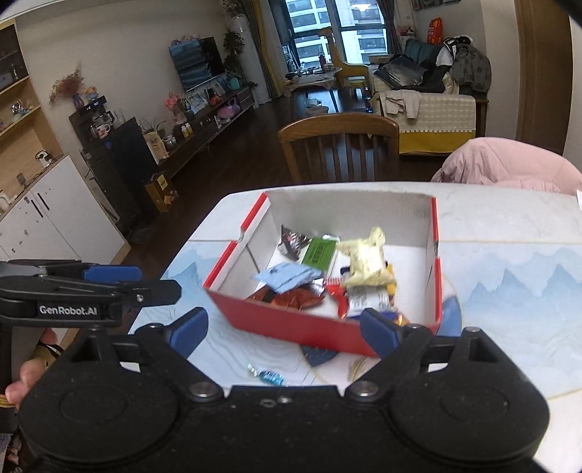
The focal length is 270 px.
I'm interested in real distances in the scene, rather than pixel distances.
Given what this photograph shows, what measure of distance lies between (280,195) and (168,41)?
3572 millimetres

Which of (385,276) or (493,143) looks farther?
(493,143)

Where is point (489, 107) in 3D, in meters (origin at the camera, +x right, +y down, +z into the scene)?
(1.505, -1.037, 1.377)

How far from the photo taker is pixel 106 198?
1973mm

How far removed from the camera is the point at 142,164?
7.014 ft

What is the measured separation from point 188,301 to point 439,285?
0.412m

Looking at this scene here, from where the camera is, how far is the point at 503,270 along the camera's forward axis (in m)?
0.344

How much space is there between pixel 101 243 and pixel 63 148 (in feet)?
3.044

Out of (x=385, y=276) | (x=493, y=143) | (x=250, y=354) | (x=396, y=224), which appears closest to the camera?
(x=385, y=276)

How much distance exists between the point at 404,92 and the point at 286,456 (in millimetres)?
1982

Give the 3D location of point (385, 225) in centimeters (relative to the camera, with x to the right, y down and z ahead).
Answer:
(16.2, -3.7, 42.4)

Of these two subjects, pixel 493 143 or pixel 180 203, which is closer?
pixel 493 143

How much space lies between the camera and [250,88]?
13.046 ft

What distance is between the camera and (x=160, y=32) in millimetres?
2292

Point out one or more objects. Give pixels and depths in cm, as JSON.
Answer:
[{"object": "small blue-wrapped candy", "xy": [266, 377], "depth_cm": 32.7}, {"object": "dark blue triangular wrapper", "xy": [320, 355], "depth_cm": 34.5}, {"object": "red cardboard box", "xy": [287, 320], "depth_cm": 30.7}, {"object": "light blue packet", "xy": [286, 277], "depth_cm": 35.6}, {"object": "pale yellow bag", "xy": [367, 260], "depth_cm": 31.1}]

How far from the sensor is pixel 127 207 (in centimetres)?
213.9

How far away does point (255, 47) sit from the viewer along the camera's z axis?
3.742 metres

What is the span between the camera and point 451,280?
1.202 ft
